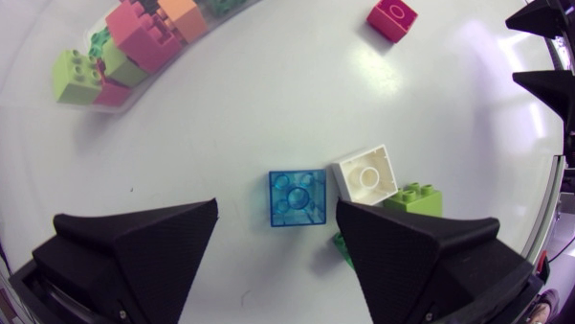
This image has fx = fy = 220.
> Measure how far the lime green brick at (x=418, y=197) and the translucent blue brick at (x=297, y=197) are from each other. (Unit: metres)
Approximately 0.077 metres.
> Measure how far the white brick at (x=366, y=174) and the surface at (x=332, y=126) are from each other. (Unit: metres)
Approximately 0.041 metres.
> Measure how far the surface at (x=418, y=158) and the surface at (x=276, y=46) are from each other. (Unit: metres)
Approximately 0.136 metres.
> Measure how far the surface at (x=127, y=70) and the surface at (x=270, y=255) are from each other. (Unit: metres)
Approximately 0.156 metres.
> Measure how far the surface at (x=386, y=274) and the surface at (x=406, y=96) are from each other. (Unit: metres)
Approximately 0.134 metres.
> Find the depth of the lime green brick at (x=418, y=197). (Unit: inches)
4.6 inches, roughly.
